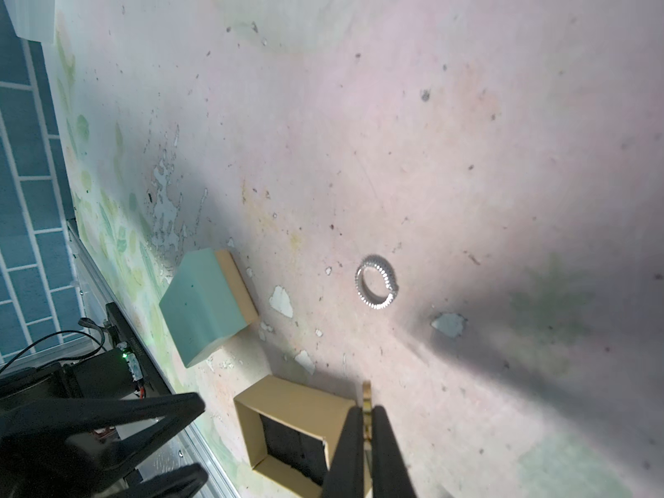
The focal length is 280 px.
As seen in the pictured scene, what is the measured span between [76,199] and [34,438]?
0.436 meters

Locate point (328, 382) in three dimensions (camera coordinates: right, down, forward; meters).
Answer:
(-0.001, 0.070, 0.155)

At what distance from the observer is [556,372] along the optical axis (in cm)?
8.0

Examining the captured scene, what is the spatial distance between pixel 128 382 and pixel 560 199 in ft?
1.609

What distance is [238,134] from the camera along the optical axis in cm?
16.5

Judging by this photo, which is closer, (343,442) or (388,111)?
(343,442)

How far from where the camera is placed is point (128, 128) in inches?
10.59

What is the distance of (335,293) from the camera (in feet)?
0.454

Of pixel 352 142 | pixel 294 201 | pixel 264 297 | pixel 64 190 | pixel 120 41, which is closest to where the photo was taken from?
pixel 352 142

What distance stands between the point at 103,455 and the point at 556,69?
0.245 m

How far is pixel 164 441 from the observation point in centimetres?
16.6

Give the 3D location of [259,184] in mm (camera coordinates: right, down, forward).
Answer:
(-39, -33, 161)

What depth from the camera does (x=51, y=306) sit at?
0.604 m

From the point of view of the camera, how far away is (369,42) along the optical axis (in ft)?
0.334

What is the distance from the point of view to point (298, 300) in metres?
0.159

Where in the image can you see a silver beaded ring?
[377,282]

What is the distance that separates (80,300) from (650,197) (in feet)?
2.750

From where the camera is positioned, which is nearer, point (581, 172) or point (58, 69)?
point (581, 172)
